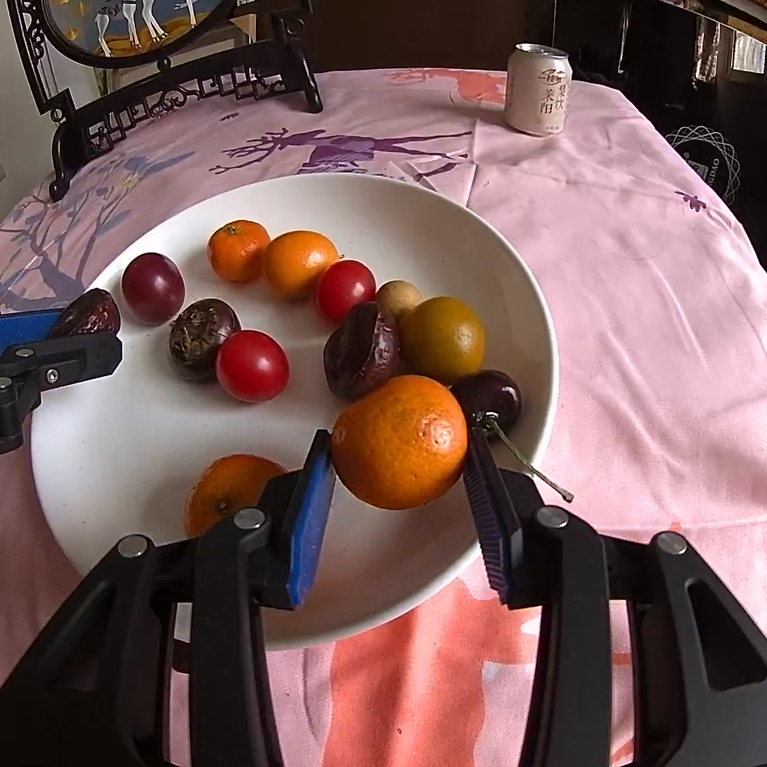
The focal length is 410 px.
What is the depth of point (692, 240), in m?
0.24
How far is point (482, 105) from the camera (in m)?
0.42
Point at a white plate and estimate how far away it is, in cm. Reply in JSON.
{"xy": [121, 448], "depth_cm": 16.1}
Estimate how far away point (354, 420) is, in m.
0.11
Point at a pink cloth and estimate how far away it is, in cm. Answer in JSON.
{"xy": [690, 418], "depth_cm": 15.8}
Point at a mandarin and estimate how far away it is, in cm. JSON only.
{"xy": [399, 444], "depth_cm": 10.2}
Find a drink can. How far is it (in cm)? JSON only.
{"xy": [539, 73], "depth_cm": 31.3}
